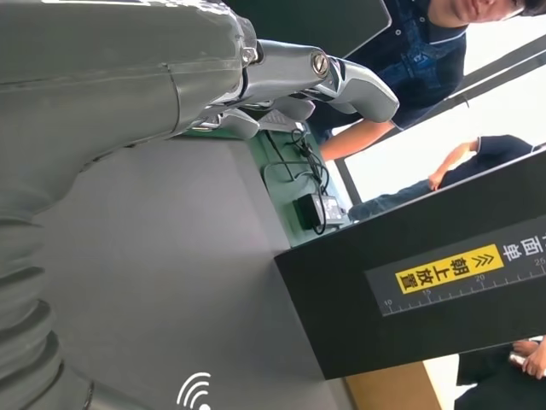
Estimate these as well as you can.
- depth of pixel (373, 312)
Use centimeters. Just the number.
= 37.1
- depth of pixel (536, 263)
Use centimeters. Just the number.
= 29.7
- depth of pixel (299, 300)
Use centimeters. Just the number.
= 41.2
